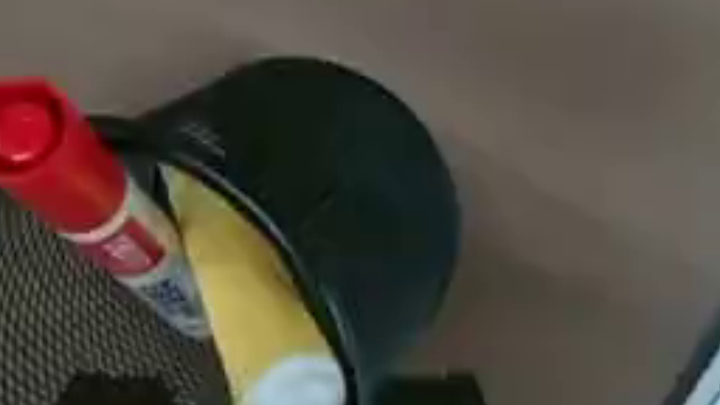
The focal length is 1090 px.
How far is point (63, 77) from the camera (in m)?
0.291
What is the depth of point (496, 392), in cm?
26.9
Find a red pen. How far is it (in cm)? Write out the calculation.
Position in the image: (29, 139)
Edges: (66, 237), (127, 175)
Size in pixels = √((127 - 66)² + (237 - 175)²) = 87 px
True size ≈ 1.3 cm
Distance = focal length × true size / size in pixels = 1090 × 1.3 / 87 = 16.3 cm
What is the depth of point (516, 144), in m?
0.257
